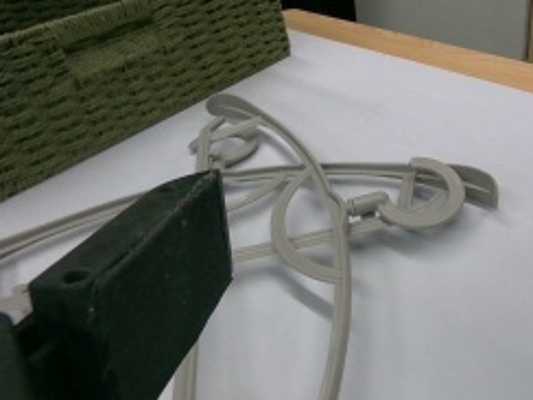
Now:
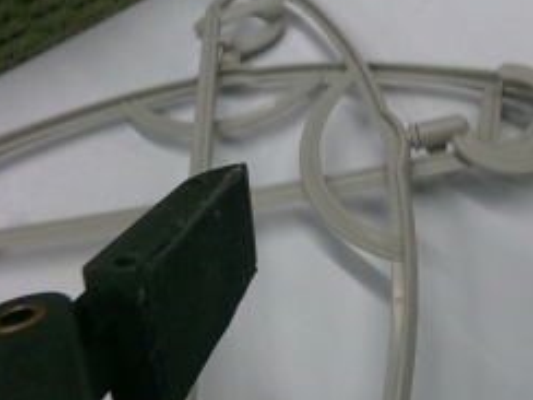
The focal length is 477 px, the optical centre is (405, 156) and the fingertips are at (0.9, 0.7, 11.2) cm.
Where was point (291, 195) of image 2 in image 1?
[264, 252]
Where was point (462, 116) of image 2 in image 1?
[384, 192]
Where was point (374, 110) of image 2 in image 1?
[323, 192]
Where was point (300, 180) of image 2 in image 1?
[270, 241]
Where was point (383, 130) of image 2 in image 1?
[329, 205]
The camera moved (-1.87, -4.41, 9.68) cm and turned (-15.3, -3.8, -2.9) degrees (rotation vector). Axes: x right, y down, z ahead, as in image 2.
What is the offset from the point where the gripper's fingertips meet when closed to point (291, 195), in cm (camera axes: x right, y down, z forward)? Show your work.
Match in image 1: (264, 252)
Lens distortion: small
Without the rotation = (264, 252) rotated by (15.3, 3.8, 2.9) degrees = (298, 117)
Disparity in y = 117 − 195 = -78 px
Pixels from centre = 117 − 156 = -39 px
Depth = (focal length × move down − pixels from centre × move ahead) / disparity = (477 × (-4.41) − (-39) × 9.68) / (-78) = (-2103.57 − (-377.52)) / (-78) = -1726.05 / (-78) = 22.1 cm
Right of the camera = (x − centre x) × depth / focal length = (291 − 405) × 22.1 / 477 = -5.3 cm
Down from the camera = (y − centre y) × depth / focal length = (195 − 156) × 22.1 / 477 = 1.8 cm
Offset = (right, down, depth) − fingertips = (-5.3, 1.8, 22.1) − (0.9, 0.7, 11.2) = (-6.2, 1.1, 10.9) cm
Would the fingertips close on that exact spot? no
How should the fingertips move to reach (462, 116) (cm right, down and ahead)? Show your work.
Match in image 1: (384, 192)
Lens distortion: small
Without the rotation = (384, 192) rotated by (15.3, 3.8, 2.9) degrees = (417, 63)
Disparity in y = 63 − 116 = -53 px
Pixels from centre = 63 − 156 = -93 px
Depth = (focal length × move down − pixels from centre × move ahead) / disparity = (477 × (-4.41) − (-93) × 9.68) / (-53) = (-2103.57 − (-900.24)) / (-53) = -1203.33 / (-53) = 22.7 cm
Right of the camera = (x − centre x) × depth / focal length = (462 − 405) × 22.7 / 477 = 2.7 cm
Down from the camera = (y − centre y) × depth / focal length = (116 − 156) × 22.7 / 477 = -1.9 cm
Offset = (right, down, depth) − fingertips = (2.7, -1.9, 22.7) − (0.9, 0.7, 11.2) = (1.8, -2.6, 11.5) cm
Would the fingertips close on that exact spot? no
